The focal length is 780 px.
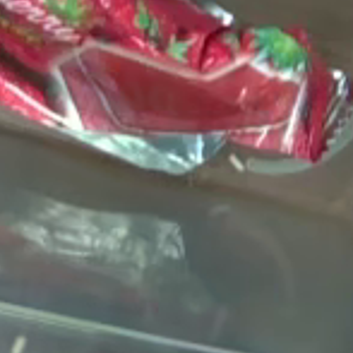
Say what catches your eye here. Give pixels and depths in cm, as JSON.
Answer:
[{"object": "red wrapper", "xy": [63, 49], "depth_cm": 19.2}]

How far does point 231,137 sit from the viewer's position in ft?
0.619

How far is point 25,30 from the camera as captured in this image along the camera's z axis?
0.191 meters

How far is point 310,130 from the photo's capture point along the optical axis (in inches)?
7.28

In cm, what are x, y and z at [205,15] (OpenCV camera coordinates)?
(0.8, -4.1, 20.1)

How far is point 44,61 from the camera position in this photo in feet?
0.609

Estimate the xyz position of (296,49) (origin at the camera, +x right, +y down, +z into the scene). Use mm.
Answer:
(28, -30, 182)

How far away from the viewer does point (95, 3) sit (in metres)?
0.195

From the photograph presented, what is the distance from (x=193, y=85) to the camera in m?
0.197

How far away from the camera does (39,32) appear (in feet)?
0.631

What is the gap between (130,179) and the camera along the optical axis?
0.217 meters
